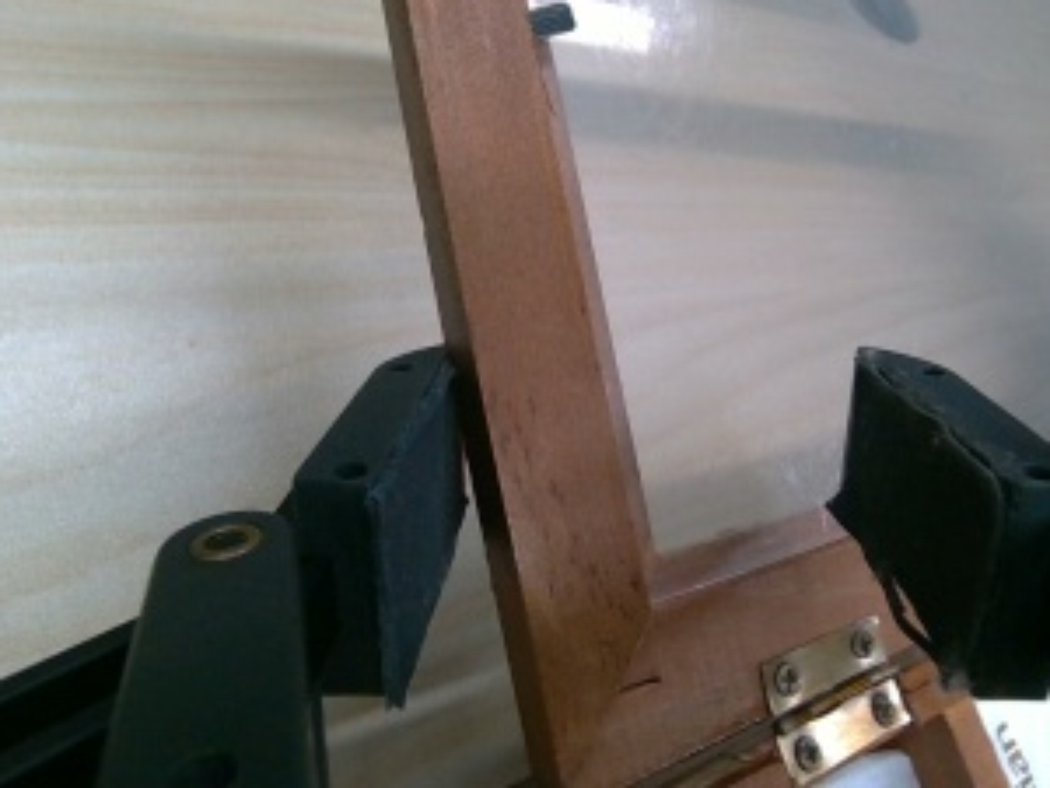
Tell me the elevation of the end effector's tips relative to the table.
around 2.0 inches
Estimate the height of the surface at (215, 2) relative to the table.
around 0.0 inches
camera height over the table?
around 5.3 inches
